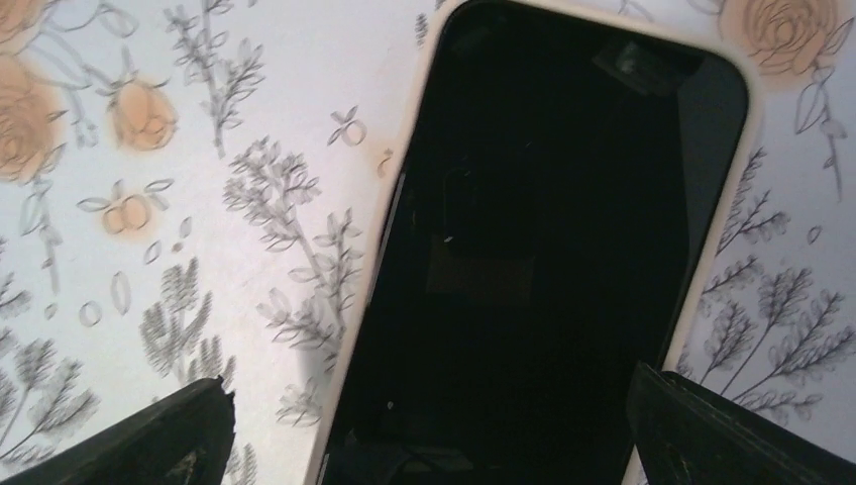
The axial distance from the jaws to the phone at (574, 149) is 37 millimetres.
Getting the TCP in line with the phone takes 33 millimetres right and 47 millimetres up.
